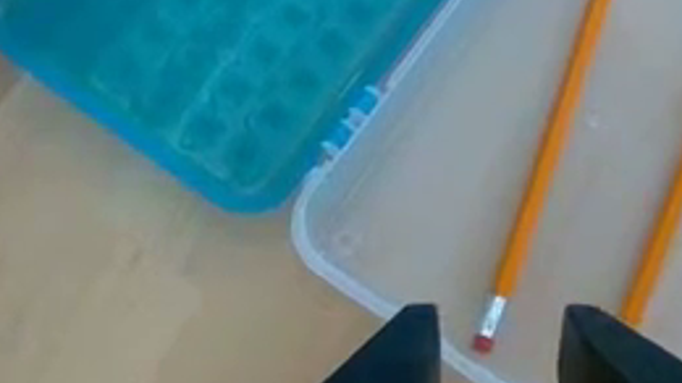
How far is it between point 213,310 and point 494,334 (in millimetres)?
95

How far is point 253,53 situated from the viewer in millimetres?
304

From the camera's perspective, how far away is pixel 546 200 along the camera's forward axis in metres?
0.299

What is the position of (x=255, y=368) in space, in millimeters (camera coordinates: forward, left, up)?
(281, 27, -58)

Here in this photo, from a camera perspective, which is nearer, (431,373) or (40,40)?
(431,373)

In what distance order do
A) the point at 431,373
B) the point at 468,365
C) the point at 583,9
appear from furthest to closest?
the point at 583,9 → the point at 468,365 → the point at 431,373

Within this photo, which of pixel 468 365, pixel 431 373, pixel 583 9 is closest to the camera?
pixel 431 373

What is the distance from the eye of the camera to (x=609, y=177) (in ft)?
0.992

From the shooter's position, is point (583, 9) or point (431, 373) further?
point (583, 9)

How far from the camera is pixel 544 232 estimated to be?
0.296 metres

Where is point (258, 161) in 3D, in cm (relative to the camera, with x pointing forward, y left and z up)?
(29.6, 2.7, 1.0)

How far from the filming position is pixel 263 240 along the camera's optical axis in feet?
0.955

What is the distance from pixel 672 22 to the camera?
1.045 ft

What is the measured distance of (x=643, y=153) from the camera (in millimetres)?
305

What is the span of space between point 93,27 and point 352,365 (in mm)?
244

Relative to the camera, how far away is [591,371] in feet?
0.282

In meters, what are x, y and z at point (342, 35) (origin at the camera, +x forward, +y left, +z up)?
(0.307, -0.001, 0.056)

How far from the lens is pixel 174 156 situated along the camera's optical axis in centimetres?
29.5

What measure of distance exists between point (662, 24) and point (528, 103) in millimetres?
64

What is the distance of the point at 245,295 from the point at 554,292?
106mm

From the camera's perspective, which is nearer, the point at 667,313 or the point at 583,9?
the point at 667,313

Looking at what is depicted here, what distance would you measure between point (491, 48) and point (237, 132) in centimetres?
9.7

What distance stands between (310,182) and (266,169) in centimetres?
1.6
